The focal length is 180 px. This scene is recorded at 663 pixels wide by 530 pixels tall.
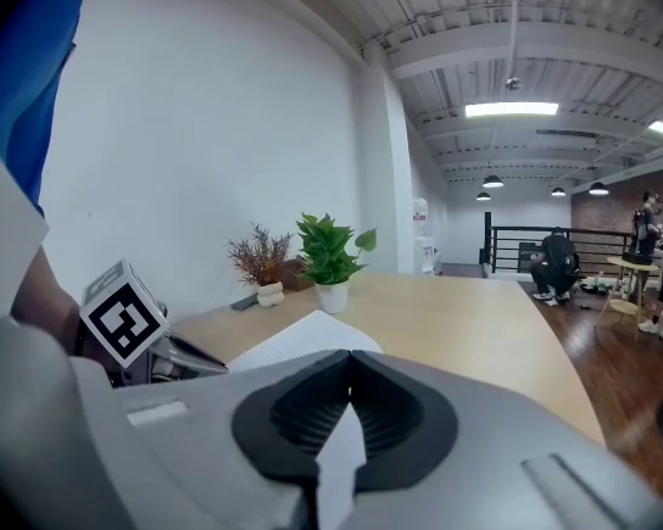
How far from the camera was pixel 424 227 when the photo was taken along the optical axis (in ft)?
6.64

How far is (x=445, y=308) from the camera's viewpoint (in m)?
0.47

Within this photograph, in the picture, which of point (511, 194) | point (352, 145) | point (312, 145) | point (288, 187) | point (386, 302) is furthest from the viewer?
point (511, 194)

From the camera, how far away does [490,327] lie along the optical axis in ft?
1.09

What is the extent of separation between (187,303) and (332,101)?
1490 millimetres

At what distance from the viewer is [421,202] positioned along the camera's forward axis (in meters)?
1.90

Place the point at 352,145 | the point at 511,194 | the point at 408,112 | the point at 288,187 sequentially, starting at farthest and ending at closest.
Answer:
the point at 511,194 > the point at 408,112 > the point at 352,145 > the point at 288,187

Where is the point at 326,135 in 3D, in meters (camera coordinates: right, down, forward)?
(-0.051, -0.848, 1.055)

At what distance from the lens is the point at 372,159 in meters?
1.36

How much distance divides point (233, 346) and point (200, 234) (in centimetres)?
43.8

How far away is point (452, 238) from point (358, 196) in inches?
179.72

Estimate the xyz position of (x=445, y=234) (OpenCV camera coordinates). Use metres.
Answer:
(3.330, -0.894, 4.719)

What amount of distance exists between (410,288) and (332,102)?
4.445ft

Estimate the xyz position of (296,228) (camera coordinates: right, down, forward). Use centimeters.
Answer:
(-18.4, -19.2, 95.1)

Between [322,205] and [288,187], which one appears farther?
[322,205]

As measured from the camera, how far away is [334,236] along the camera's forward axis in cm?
46.7

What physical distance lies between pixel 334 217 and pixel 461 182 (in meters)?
5.24

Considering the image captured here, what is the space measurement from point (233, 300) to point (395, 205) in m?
1.28

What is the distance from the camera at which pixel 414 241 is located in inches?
74.11

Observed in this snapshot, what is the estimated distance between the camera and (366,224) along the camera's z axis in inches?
59.50

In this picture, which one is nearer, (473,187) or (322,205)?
(322,205)

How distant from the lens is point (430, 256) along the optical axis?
6.690ft

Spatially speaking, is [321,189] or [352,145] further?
[352,145]
